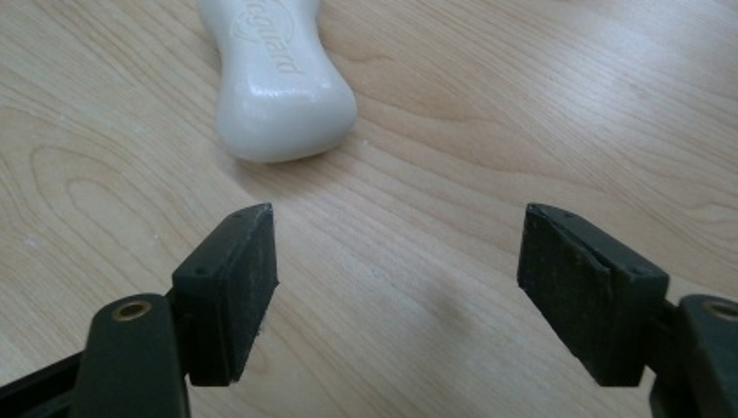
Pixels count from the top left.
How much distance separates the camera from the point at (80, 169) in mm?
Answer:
145 mm
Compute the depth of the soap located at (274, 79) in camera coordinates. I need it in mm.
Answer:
129 mm
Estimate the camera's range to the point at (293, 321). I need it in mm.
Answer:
128 mm
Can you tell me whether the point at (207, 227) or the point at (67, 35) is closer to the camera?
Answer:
the point at (207, 227)
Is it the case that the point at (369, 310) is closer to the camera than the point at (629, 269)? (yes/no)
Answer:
no
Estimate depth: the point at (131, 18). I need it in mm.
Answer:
177 mm
